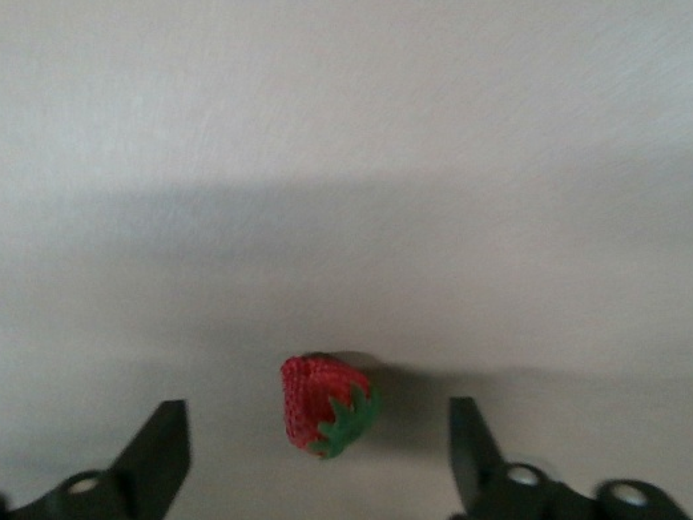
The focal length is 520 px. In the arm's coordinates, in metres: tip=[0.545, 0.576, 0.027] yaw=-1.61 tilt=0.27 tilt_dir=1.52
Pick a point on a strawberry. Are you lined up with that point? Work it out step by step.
Strawberry: at (330, 399)
Going straight down, the gripper lands at: (328, 400)
Gap right in the image ≈ 0.002 m
Gap up in the image ≈ 0.001 m
Image right, in the arm's axes = (cos(yaw), sin(yaw)) = (cos(-1.61), sin(-1.61)) = (-0.039, -0.999)
Image up, in the arm's axes = (-sin(yaw), cos(yaw)) = (0.999, -0.039)
Move = gap right × image right + gap up × image up = 0.002 × (-0.039, -0.999) + 0.001 × (0.999, -0.039) = (0.001, -0.002) m
New position = tip + move = (0.545, 0.576) + (0.001, -0.002) = (0.546, 0.574) m
Distance to move = √(0.001² + (-0.002)²) = 0.002 m
Lined up (within 0.02 m)? 0.002 < 0.02, so yes
